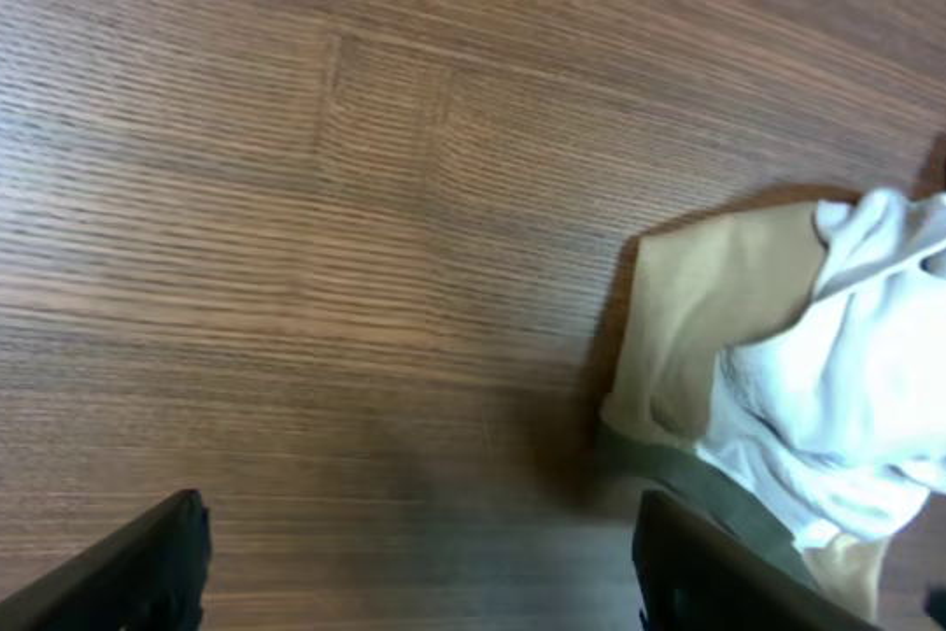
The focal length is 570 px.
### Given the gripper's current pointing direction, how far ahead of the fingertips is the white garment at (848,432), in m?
The white garment at (848,432) is 0.107 m ahead.

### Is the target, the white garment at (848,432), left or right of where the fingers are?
I'd say right.

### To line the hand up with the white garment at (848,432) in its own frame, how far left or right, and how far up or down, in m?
Shift 0.166 m to the right and 0.065 m down.

